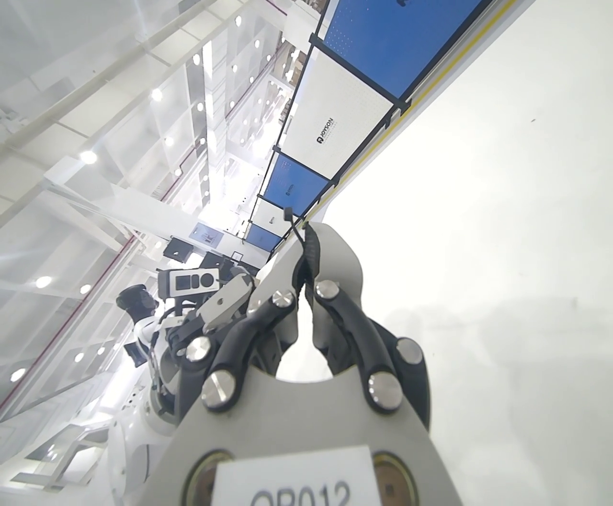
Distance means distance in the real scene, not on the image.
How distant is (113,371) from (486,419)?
35.194 feet

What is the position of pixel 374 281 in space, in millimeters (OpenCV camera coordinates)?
(95, 60, 319)

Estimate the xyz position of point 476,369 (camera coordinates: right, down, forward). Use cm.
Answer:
(12.1, 9.4, 15.8)

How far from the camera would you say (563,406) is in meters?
0.114

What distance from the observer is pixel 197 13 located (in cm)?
615.8

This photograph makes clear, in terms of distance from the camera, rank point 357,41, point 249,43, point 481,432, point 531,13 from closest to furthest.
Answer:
point 481,432 < point 531,13 < point 357,41 < point 249,43

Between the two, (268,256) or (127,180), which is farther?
(127,180)

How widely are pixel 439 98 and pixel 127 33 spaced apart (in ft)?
27.994

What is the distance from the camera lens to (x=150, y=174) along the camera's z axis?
695.9cm

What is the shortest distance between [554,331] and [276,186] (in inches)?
145.00

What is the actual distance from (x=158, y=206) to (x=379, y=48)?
5.831 metres

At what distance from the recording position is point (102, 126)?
4.922 metres

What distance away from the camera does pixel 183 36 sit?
588.8cm

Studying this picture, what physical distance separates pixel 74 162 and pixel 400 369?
7271 mm

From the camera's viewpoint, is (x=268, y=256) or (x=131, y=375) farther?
(x=131, y=375)

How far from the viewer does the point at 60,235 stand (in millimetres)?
5665

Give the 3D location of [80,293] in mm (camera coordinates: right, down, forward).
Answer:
(-7389, 1677, 6737)

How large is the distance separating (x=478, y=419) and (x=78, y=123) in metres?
7.669

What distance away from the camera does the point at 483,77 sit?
30.2 cm

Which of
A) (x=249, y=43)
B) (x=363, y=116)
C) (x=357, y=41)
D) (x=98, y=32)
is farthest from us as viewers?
(x=249, y=43)

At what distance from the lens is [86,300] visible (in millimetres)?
6520

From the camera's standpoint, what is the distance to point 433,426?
16.5cm

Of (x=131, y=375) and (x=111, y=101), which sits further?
(x=131, y=375)
